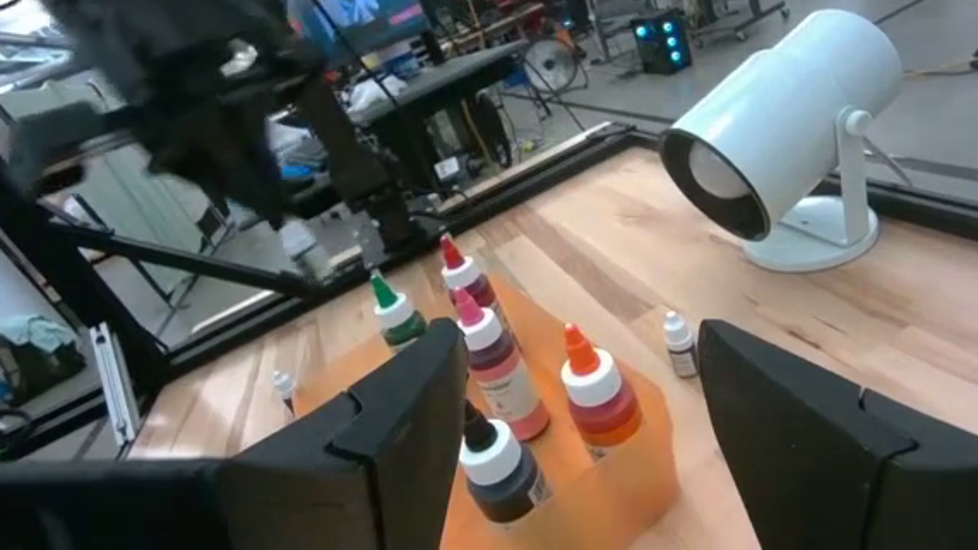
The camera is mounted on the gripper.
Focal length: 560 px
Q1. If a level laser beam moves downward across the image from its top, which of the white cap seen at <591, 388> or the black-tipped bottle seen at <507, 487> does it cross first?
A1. the white cap

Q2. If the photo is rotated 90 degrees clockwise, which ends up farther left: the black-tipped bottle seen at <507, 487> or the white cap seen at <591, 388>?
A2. the black-tipped bottle

